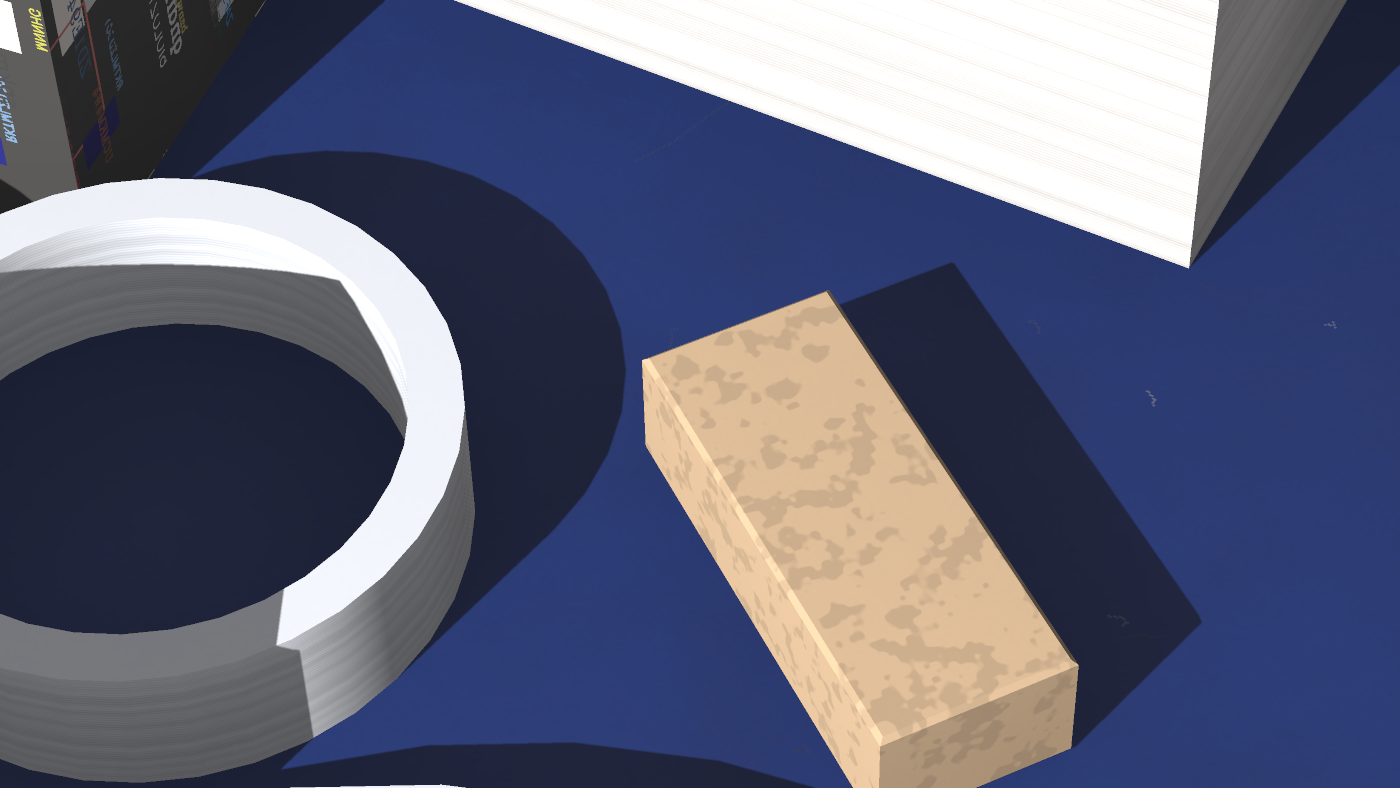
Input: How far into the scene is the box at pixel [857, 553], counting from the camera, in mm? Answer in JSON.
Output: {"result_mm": 560}
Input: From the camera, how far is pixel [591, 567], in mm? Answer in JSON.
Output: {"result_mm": 586}
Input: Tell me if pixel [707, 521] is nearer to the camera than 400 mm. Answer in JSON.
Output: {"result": false}
